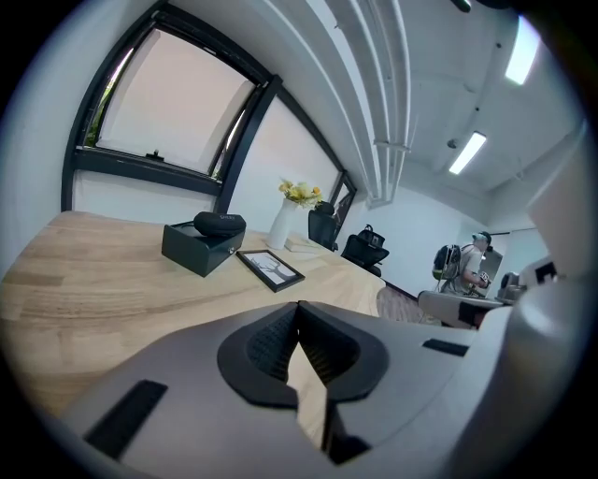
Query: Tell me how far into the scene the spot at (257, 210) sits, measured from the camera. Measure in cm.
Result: ~119.3 cm
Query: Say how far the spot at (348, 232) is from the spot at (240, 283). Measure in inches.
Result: ~117.7 in
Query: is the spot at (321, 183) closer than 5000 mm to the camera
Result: yes
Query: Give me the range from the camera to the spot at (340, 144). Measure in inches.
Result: ~55.3 in
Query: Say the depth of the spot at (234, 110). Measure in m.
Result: ~0.726 m
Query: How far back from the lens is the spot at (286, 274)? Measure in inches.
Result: ~17.5 in
